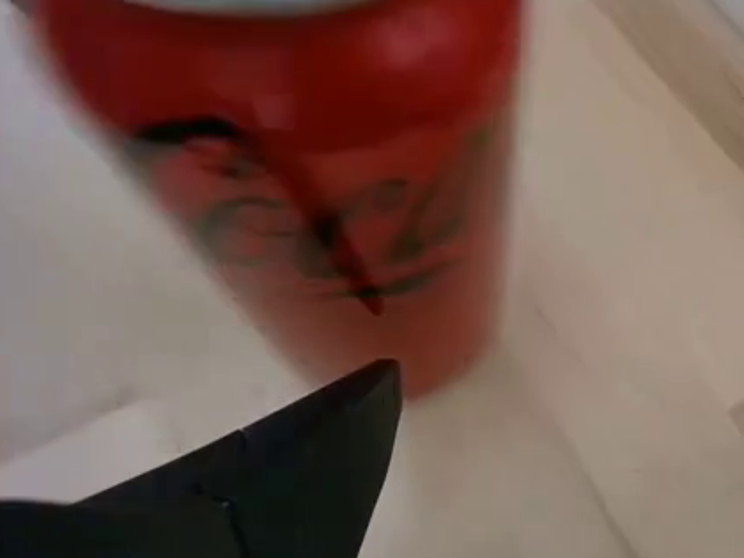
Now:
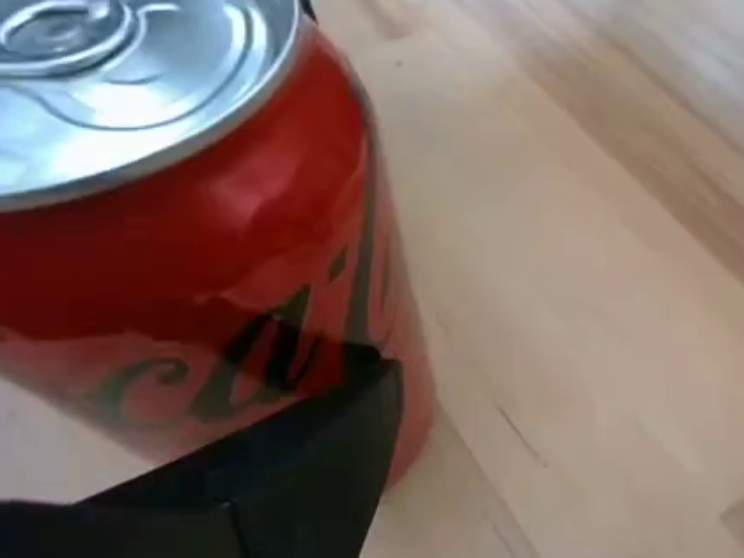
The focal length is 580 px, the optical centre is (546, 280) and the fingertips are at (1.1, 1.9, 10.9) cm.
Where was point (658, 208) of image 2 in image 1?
[696, 126]
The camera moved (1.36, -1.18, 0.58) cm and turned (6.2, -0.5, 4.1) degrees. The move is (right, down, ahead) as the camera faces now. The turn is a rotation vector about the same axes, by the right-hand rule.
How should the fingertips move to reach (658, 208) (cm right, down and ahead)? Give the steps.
In image 1: (696, 126)
Lens distortion: small
With the camera's turn undone = (696, 126) rotated by (-6.2, 0.5, -4.1) degrees = (689, 181)
Parallax in x = 689 − 658 = 31 px
Pixels from centre = 689 − 546 = 143 px
Depth = (focal length × move right − pixels from centre × move ahead) / parallax = (580 × 1.36 − 143 × 0.58) / 31 = (788.8 − 82.94) / 31 = 705.86 / 31 = 22.8 cm
Right of the camera = (x − centre x) × depth / focal length = (658 − 546) × 22.8 / 580 = 4.4 cm
Down from the camera = (y − centre y) × depth / focal length = (208 − 280) × 22.8 / 580 = -2.8 cm
From the fingertips = (right, down, depth) − fingertips = (4.4, -2.8, 22.8) − (1.1, 1.9, 10.9) = (3.3, -4.7, 11.9) cm
Between the fingers? no
